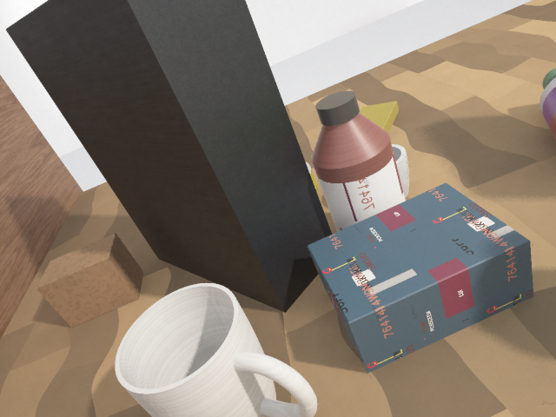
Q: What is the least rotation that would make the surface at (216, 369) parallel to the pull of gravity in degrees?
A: 0°
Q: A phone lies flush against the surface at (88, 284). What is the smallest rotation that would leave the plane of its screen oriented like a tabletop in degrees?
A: 90°
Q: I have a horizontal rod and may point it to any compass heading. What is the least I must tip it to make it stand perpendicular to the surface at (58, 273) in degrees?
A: 89°
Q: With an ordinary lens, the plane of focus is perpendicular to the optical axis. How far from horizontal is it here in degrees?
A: 60°
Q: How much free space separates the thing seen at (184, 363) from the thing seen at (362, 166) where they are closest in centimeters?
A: 11.6 cm
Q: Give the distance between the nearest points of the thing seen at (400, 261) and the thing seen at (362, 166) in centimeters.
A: 0.6 cm
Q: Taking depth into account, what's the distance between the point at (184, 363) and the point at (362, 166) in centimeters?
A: 18.5 cm
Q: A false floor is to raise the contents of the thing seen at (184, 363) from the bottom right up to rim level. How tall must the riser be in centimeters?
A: 7.6 cm
